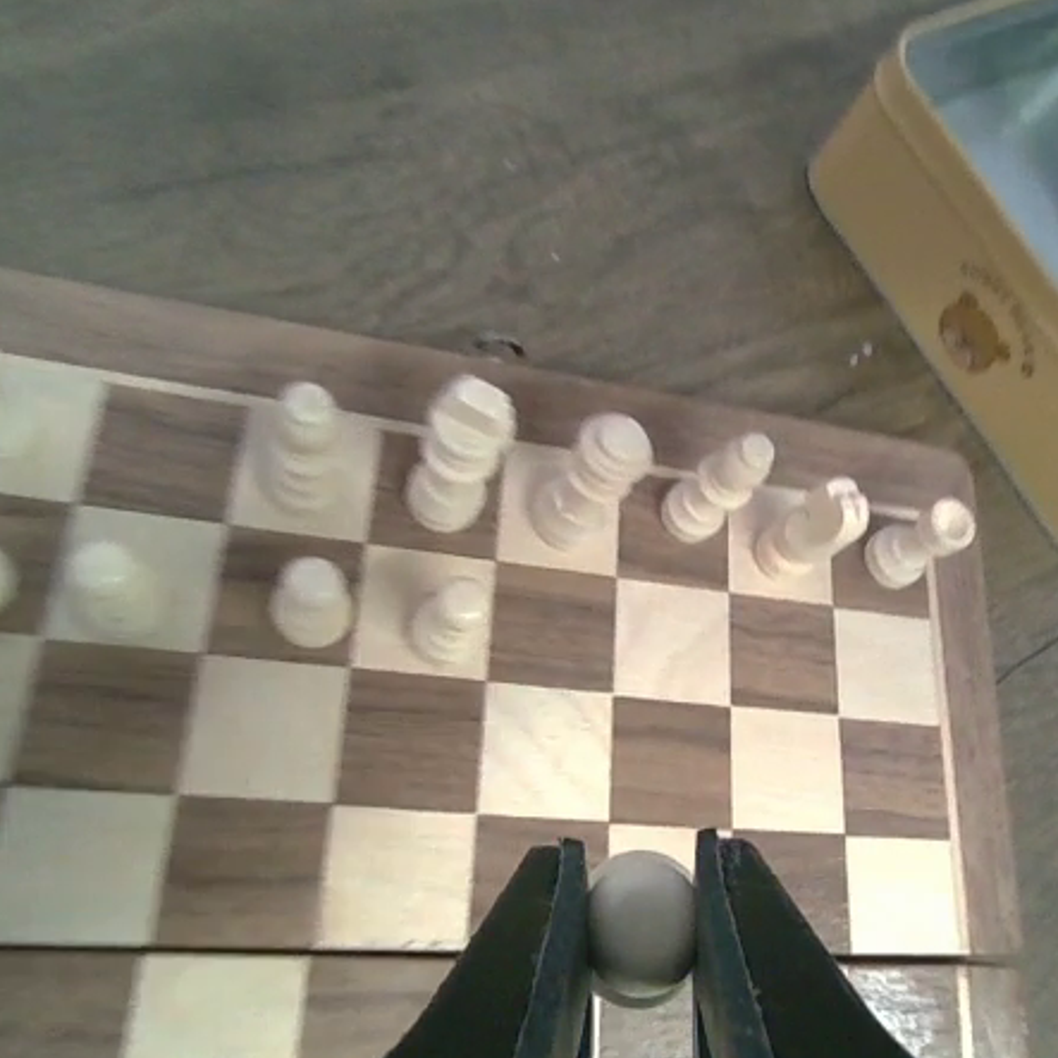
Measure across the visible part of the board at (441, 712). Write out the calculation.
Actual size ≈ 14.3 cm
Endpoints: (441, 354), (441, 954)
Size in the image = 954 − 354 = 600 px
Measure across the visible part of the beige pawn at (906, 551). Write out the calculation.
Actual size ≈ 3.2 cm
Endpoints: (869, 571), (973, 517)
Size in the image = √((973 − 869)² + (571 − 517)²) = 117 px
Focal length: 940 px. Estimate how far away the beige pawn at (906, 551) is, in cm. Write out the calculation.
Distance = focal length × actual size / size in the image = 940 × 3.2 / 117 = 25.7 cm
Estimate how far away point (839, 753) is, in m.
0.240
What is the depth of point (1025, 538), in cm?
31.8
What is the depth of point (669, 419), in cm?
25.7
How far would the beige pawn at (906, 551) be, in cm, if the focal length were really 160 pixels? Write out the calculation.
Distance = focal length × actual size / size in the image = 160 × 3.2 / 117 = 4.4 cm
